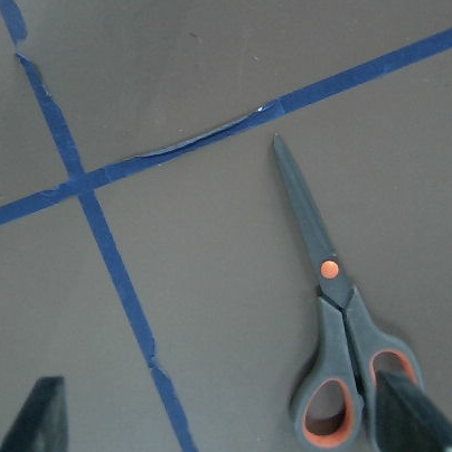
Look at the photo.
find the forward offset of the scissors from the fingertips along the approach axis
I need it in inches. -> 5.4
I need to center on the scissors. Shift left or right? -> right
